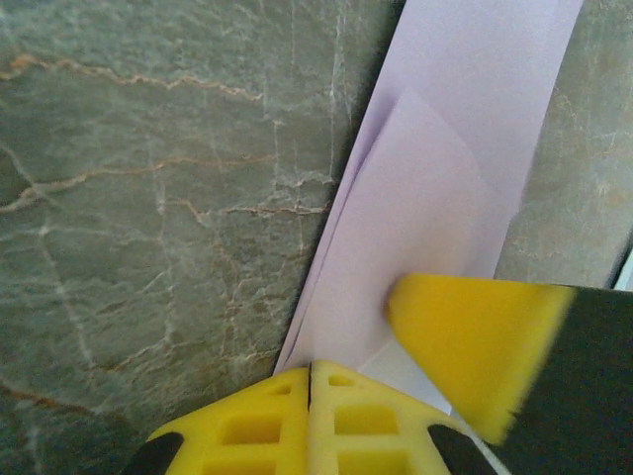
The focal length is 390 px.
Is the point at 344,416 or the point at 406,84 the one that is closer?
the point at 344,416

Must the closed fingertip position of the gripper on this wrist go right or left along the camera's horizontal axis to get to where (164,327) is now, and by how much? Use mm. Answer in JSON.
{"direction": "left", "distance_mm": 27}

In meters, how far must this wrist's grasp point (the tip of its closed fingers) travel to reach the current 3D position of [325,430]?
0.032

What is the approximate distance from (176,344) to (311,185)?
4.1 centimetres

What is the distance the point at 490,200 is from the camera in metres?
0.137

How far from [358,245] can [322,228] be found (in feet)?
0.040

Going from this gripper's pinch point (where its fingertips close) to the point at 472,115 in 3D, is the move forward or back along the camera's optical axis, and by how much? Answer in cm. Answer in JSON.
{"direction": "forward", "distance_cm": 2.6}

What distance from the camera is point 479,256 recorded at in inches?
5.49

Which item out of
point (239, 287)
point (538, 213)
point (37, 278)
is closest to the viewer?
point (37, 278)

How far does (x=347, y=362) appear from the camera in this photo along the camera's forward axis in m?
0.101

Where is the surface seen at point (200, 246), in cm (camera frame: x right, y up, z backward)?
(-2.0, -0.2, -6.9)

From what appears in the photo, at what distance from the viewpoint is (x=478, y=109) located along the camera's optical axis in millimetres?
121

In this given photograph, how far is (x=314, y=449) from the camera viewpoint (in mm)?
58

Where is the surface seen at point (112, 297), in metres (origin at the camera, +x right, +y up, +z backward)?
(-0.031, -0.009, -0.061)

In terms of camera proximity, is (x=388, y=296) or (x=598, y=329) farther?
(x=388, y=296)

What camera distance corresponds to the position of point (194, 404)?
2.92 inches

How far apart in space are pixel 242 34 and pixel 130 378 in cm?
6.2

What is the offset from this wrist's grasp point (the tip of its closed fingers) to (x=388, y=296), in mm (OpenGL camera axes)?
(20, 19, -12)

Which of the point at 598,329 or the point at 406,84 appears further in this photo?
the point at 406,84

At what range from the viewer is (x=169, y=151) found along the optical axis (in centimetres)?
6.3

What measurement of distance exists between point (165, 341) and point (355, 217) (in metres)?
0.050

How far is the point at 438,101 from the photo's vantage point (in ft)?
0.351

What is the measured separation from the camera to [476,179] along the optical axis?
0.417 feet

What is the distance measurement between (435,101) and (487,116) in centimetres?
3.1

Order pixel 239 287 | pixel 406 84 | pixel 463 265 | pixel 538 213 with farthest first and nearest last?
pixel 538 213, pixel 463 265, pixel 406 84, pixel 239 287

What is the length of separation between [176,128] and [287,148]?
2.3cm

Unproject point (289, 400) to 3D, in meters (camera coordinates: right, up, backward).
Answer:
(-0.004, -0.030, -0.072)
